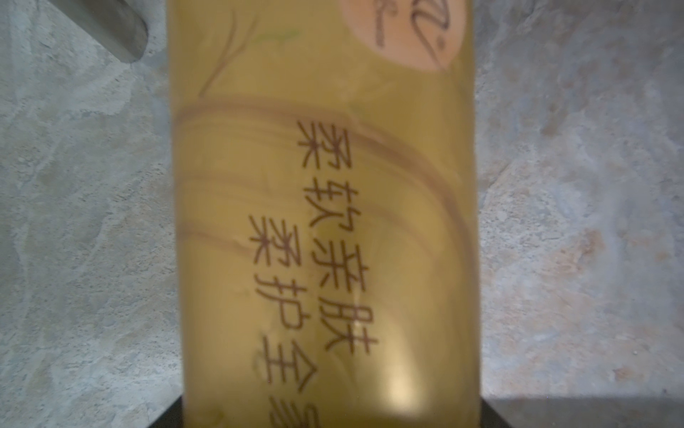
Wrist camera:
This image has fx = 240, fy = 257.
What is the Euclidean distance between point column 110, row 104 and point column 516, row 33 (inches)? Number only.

8.7

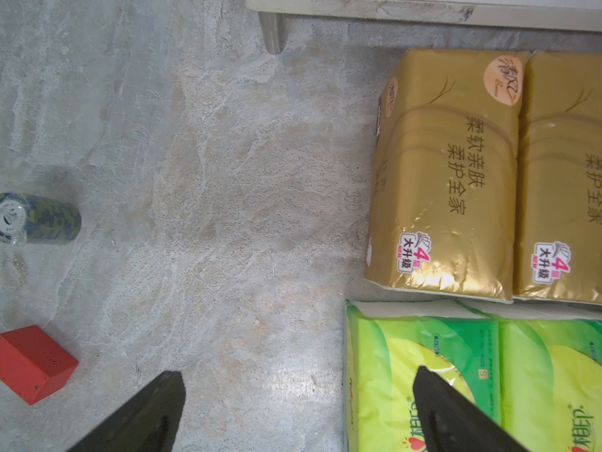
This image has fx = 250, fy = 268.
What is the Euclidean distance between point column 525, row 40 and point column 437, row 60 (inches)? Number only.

5.6

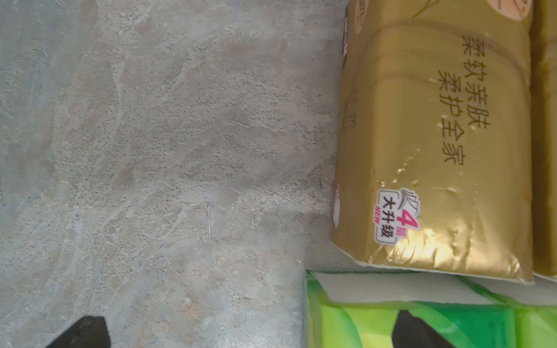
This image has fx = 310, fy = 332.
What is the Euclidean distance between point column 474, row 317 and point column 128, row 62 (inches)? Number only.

10.0

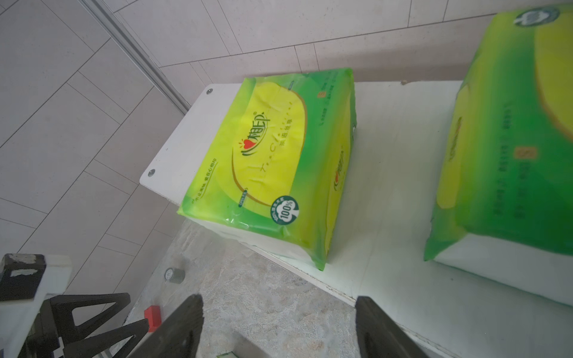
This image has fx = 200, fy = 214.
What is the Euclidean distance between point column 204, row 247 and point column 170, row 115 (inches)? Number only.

17.4

